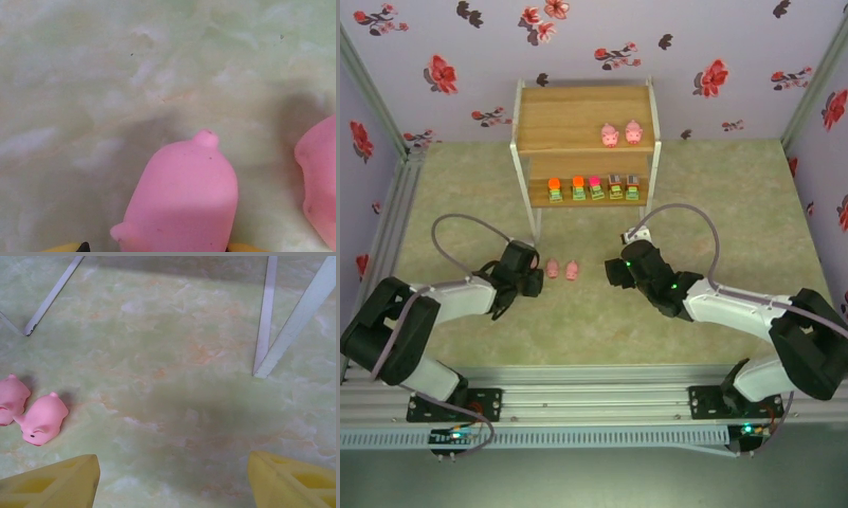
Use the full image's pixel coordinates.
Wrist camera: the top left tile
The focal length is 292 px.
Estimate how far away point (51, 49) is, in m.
0.111
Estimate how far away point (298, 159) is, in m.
0.092
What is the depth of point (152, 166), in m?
0.083
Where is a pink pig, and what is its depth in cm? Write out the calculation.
Pixel: (181, 215)
Edge pixels: (120, 246), (237, 197)
Size in the image = √((237 - 120)² + (246 - 197)²) = 127 px
Physical size ≈ 3.4 cm
Distance = focal length × physical size / size in the image = 292 × 3.4 / 127 = 7.8 cm
